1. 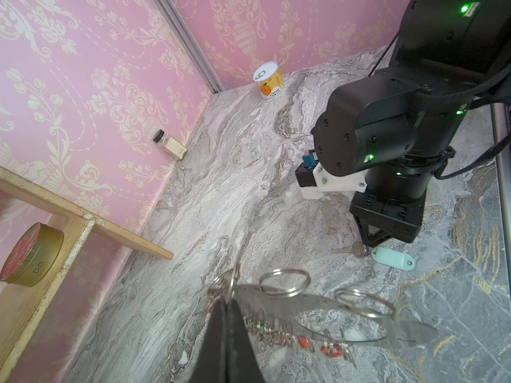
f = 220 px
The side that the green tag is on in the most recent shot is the right.
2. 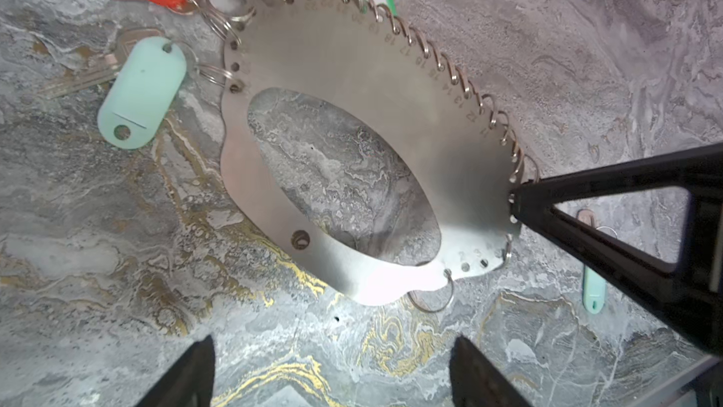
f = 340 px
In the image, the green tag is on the left.
